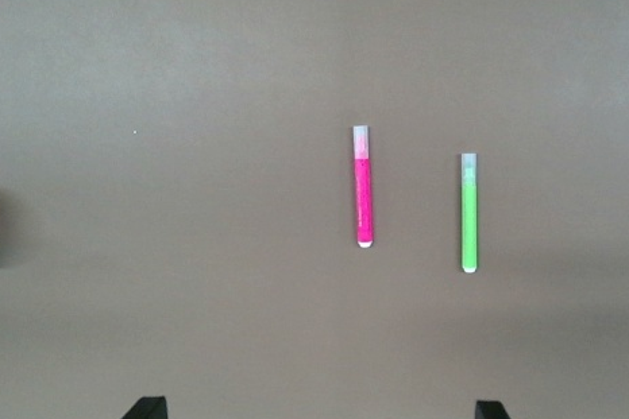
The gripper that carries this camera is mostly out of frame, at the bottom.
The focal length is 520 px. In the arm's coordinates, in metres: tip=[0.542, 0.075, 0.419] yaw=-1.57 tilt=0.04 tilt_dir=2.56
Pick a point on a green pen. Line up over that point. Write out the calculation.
Green pen: at (469, 210)
Going straight down, the gripper lands at: (355, 221)
Gap right in the image ~ 0.124 m
Gap up in the image ~ 0.011 m
Image right, in the arm's axes = (cos(yaw), sin(yaw)) = (cos(-1.57), sin(-1.57)) = (0.001, -1.000)
Image up, in the arm's axes = (-sin(yaw), cos(yaw)) = (1.000, 0.001)
Move = gap right * image right + gap up * image up = 0.124 * (0.001, -1.000) + 0.011 * (1.000, 0.001) = (0.011, -0.124) m
Target = tip + move = (0.542, 0.075) + (0.011, -0.124) = (0.553, -0.049) m
Distance to move = sqrt(0.011**2 + (-0.124)**2) = 0.124 m
Lined up already (within 0.02 m)? 0.124 >= 0.02, so no
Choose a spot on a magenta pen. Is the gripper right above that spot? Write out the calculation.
Magenta pen: at (363, 186)
Going straight down, the gripper lands at: (355, 221)
Gap right in the image ~ 0.009 m
Gap up in the image ~ 0.039 m
Image right, in the arm's axes = (cos(yaw), sin(yaw)) = (cos(-1.57), sin(-1.57)) = (0.001, -1.000)
Image up, in the arm's axes = (-sin(yaw), cos(yaw)) = (1.000, 0.001)
Move = gap right * image right + gap up * image up = 0.009 * (0.001, -1.000) + 0.039 * (1.000, 0.001) = (0.039, -0.009) m
Target = tip + move = (0.542, 0.075) + (0.039, -0.009) = (0.581, 0.066) m
Distance to move = sqrt(0.039**2 + (-0.009)**2) = 0.040 m
Lined up (within 0.02 m)? 0.040 >= 0.02, so no
